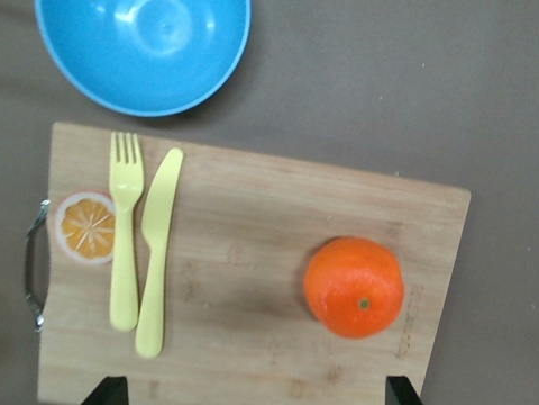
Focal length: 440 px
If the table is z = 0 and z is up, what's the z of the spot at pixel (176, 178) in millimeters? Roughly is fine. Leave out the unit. 16
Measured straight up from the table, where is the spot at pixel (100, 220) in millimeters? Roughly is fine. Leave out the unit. 16
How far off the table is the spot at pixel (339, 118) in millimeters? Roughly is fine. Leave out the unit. 0
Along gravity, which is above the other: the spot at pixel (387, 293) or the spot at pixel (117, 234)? spot at pixel (387, 293)
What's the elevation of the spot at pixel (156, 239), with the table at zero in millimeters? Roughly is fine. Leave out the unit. 17
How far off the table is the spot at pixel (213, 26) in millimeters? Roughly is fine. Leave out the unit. 17
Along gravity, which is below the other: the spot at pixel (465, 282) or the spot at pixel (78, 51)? spot at pixel (465, 282)
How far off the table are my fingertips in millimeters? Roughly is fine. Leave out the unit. 205
